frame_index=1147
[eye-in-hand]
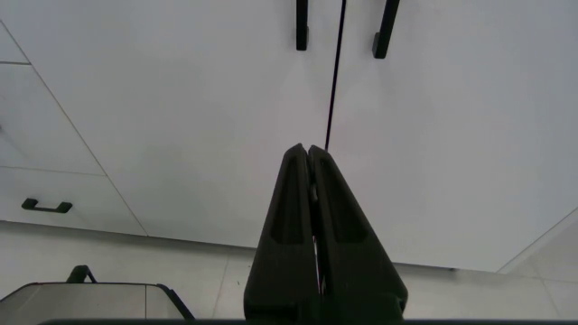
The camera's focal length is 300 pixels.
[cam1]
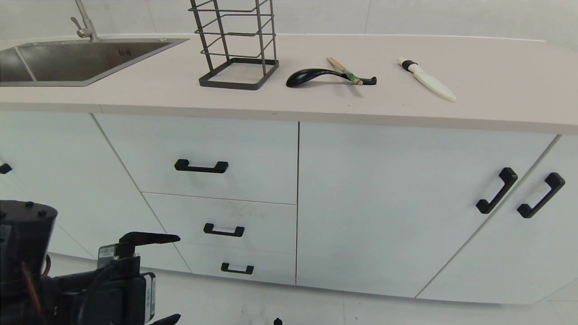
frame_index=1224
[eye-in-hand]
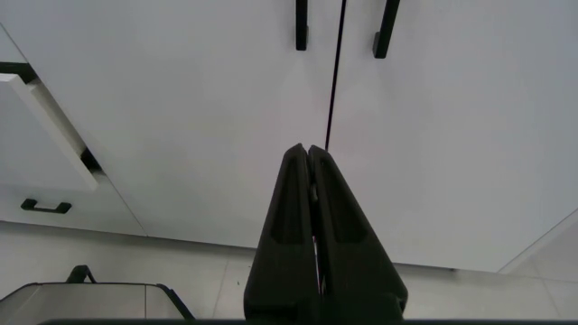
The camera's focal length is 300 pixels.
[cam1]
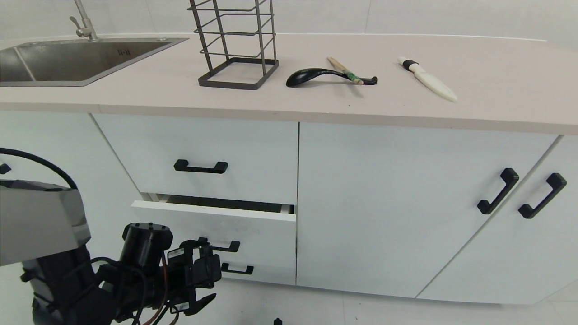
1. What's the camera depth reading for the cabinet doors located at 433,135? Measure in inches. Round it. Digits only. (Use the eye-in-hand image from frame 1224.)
14
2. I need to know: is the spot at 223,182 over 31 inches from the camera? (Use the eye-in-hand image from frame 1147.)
no
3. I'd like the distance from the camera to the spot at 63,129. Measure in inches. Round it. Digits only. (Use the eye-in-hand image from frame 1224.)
17
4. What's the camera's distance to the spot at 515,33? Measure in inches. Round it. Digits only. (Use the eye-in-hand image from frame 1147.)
10
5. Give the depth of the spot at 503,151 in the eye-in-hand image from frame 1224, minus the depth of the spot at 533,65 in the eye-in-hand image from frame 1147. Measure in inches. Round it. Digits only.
4
